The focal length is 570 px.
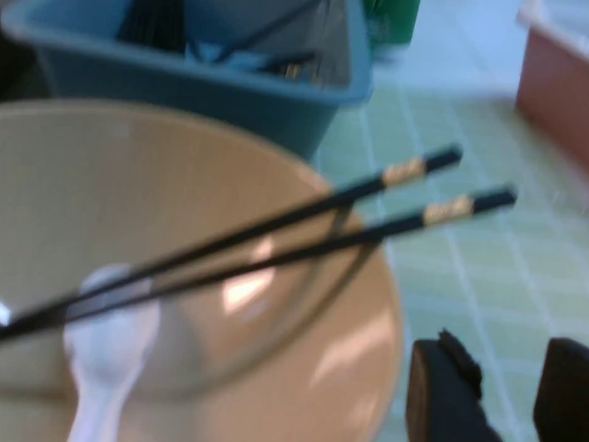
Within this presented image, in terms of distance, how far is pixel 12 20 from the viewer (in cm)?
34.1

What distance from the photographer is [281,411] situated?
0.232m

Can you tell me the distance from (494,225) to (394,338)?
25.4 cm

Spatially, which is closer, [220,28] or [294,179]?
[294,179]

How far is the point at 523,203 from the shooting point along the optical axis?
0.465 m

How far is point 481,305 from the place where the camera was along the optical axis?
0.357 metres

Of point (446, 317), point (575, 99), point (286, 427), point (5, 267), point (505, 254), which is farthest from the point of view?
point (575, 99)

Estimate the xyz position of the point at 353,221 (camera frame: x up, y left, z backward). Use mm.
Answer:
(0, -26, -253)

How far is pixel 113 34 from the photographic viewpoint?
498 millimetres

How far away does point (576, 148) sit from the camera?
1.774ft

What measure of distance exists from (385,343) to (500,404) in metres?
0.126

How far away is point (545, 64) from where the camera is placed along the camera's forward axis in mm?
567

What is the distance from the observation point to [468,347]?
32.7 cm

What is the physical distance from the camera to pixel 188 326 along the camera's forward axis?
0.282m

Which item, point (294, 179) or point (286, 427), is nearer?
point (286, 427)

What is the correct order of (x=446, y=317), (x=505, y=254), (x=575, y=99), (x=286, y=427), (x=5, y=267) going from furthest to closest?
(x=575, y=99) > (x=505, y=254) > (x=446, y=317) > (x=5, y=267) > (x=286, y=427)

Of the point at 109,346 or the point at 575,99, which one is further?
the point at 575,99

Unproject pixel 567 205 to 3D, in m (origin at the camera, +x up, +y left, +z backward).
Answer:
(0.012, -0.225, -0.472)

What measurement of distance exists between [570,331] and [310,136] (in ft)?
0.661

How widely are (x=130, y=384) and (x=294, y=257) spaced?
8.9 cm

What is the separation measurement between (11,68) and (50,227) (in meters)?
0.223

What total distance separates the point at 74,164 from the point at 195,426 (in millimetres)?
140

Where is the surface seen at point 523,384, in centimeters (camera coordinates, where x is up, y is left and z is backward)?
(-8.9, -12.5, -31.1)
